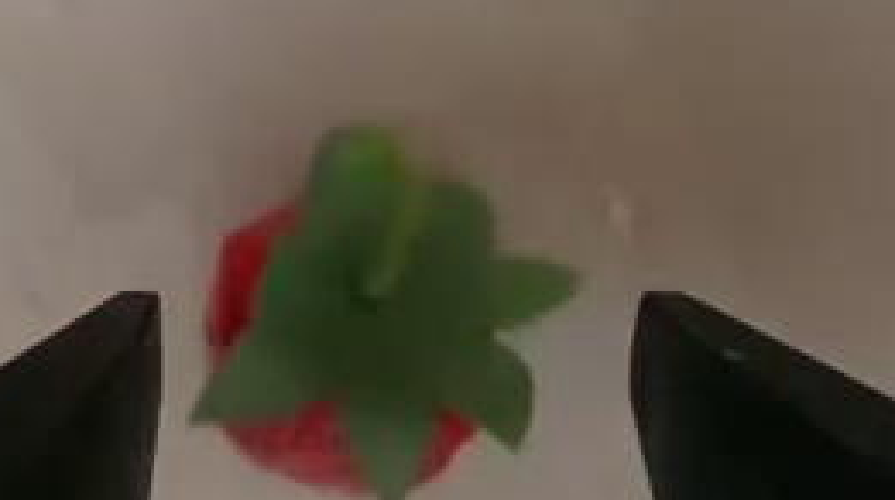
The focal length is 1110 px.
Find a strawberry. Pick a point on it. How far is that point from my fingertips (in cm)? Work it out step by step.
Where the fingertips would meet: at (408, 345), depth ≈ 11.0 cm
Strawberry: at (358, 337), depth ≈ 11.7 cm
Ahead = object depth - fingertip depth = 11.7 - 11.0 = 0.7 cm
Right of the fingertips ≈ -0.5 cm
Down from the fingertips ≈ 0.0 cm
Total distance = √(ahead² + right² + down²) = √(0.7² + (-0.5)² + 0.0²) = 0.9 cm
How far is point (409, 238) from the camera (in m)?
0.12
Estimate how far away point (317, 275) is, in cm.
11.8
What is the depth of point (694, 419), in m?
0.09
